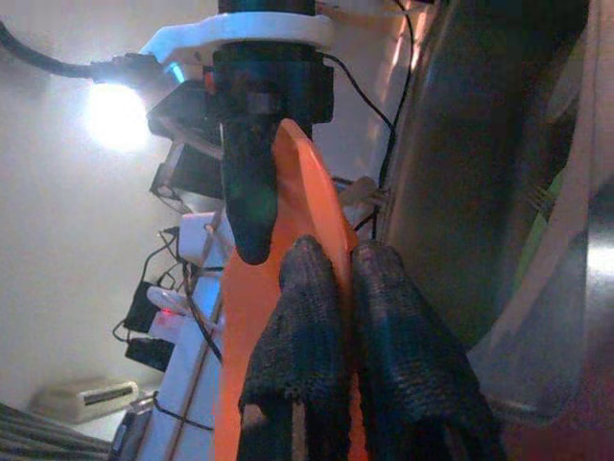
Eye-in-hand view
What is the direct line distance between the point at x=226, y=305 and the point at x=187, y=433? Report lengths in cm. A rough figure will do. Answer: 37 centimetres
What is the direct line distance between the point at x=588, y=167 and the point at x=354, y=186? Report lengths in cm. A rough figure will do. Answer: 42 centimetres
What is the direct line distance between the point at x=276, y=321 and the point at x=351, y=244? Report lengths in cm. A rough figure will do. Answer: 3 centimetres
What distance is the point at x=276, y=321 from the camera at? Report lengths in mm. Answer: 70 millimetres
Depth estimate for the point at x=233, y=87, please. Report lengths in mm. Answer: 175 millimetres
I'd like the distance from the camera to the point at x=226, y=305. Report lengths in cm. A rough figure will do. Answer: 25 centimetres
